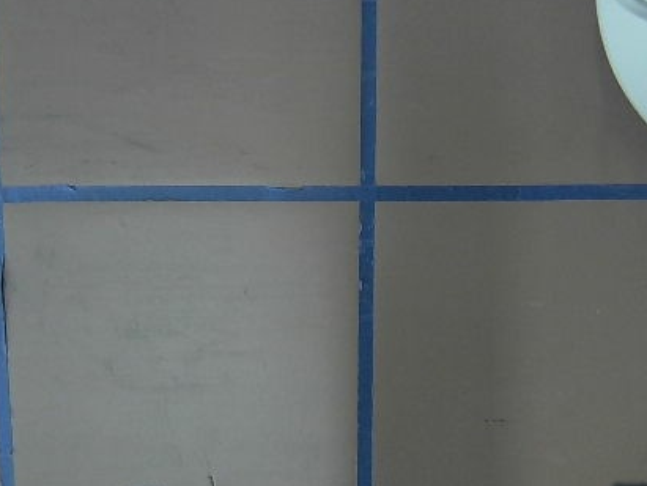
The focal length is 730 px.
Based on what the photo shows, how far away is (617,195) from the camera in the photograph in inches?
18.38

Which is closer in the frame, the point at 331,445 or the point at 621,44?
the point at 621,44

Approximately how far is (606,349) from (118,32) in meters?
0.375

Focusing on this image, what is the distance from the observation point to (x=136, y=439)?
485mm

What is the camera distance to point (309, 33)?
0.455 metres

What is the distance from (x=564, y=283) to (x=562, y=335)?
0.113 feet

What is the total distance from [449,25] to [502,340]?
0.205 m

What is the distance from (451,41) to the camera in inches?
17.95

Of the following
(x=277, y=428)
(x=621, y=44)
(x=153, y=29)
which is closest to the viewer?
(x=621, y=44)

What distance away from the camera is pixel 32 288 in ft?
1.553

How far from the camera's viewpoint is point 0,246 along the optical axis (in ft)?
1.543

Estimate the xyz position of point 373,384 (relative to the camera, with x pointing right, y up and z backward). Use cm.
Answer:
(3.3, -9.4, -48.1)

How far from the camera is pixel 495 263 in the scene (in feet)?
1.548

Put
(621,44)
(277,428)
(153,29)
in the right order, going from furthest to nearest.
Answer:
1. (277,428)
2. (153,29)
3. (621,44)

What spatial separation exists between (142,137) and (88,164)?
3.8 centimetres

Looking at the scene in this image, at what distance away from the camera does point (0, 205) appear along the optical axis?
1.533 feet

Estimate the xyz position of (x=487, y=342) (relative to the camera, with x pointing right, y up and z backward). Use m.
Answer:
(0.107, -0.065, -0.478)

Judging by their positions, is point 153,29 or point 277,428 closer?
point 153,29

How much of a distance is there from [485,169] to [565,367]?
142mm

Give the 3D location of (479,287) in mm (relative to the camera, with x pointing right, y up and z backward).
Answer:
(101, -29, -474)

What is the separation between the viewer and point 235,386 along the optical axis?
481 mm

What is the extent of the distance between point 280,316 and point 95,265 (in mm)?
125
